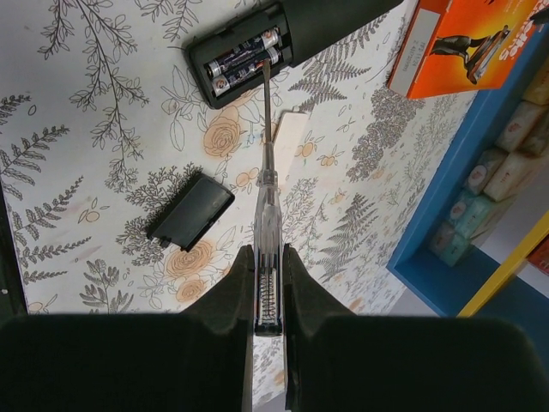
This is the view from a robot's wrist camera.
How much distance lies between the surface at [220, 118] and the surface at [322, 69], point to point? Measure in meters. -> ~0.081 m
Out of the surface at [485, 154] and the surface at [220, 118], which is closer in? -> the surface at [220, 118]
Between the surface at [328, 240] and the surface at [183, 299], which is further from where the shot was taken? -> the surface at [328, 240]
